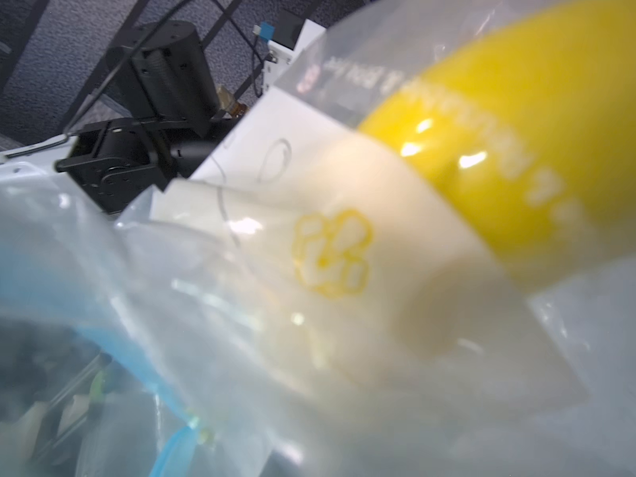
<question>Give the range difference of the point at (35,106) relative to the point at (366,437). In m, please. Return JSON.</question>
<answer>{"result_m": 0.484}</answer>
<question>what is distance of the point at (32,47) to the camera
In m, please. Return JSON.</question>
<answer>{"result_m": 0.515}</answer>
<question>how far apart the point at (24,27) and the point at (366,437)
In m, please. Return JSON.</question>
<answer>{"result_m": 0.797}</answer>
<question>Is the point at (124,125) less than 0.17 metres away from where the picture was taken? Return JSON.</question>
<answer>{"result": false}</answer>
